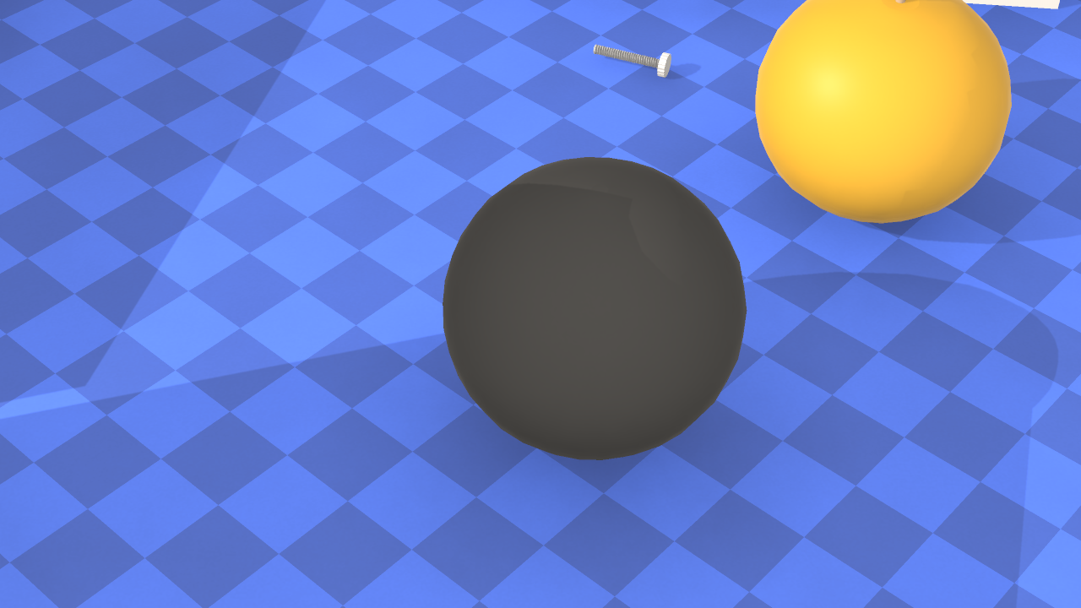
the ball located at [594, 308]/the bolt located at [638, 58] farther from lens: bolt
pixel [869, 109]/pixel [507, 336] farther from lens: pixel [869, 109]
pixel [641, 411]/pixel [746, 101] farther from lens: pixel [746, 101]
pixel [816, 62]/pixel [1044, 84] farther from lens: pixel [1044, 84]
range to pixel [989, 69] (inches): 15.6
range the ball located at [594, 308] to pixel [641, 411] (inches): 1.0
